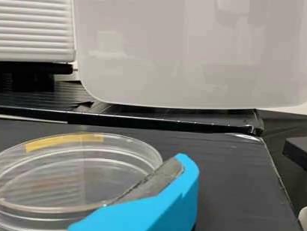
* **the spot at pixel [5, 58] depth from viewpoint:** 449 millimeters
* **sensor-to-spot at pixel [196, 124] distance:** 364 millimeters
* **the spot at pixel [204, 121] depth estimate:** 371 millimeters
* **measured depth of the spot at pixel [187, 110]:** 410 millimeters
